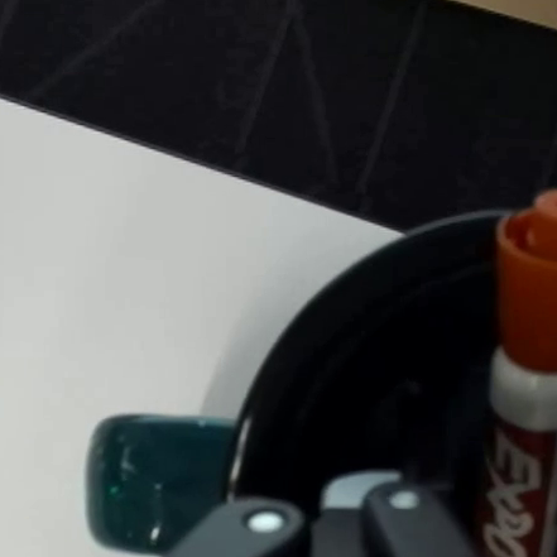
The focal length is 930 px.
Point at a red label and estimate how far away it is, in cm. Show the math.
Position in the image: (522, 452)
Edges: (479, 500), (548, 510)
Span in pixels = √((548 − 479)² + (510 − 500)²) = 70 px
True span ≈ 1.3 cm
Depth = focal length × true span ÷ span in pixels = 930 × 1.3 ÷ 70 = 17.3 cm
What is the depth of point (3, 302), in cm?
24.3
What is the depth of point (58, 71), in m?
1.03
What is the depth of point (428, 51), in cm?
105.6
